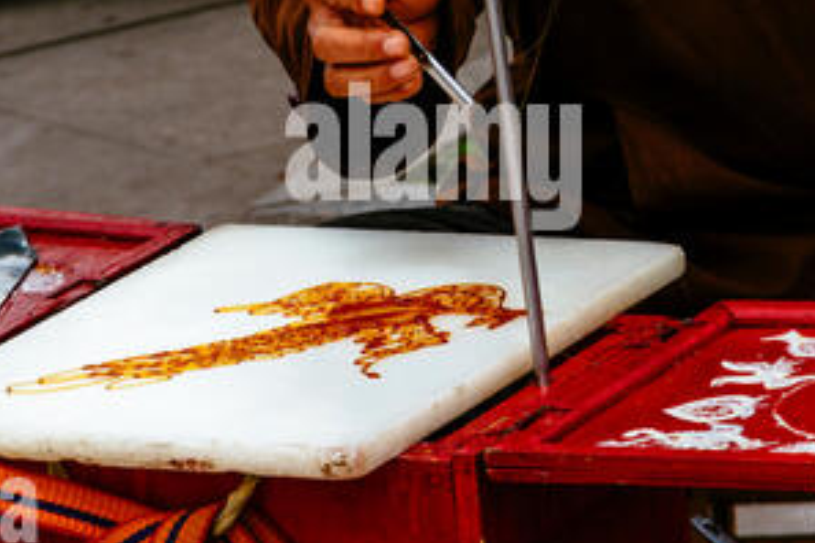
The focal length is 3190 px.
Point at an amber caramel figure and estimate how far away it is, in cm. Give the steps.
Location: (311, 327)
Opposite edges: (9, 388), (503, 294)
Size in the image = √((503 − 9)² + (388 − 294)²) = 503 px
Real size ≈ 30.2 cm
Distance = focal length × real size / size in the image = 3190 × 30.2 / 503 = 191.5 cm
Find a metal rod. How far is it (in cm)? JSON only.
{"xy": [509, 113], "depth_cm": 177.1}
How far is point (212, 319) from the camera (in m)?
1.941
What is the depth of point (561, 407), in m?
1.775
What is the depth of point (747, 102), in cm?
218.0
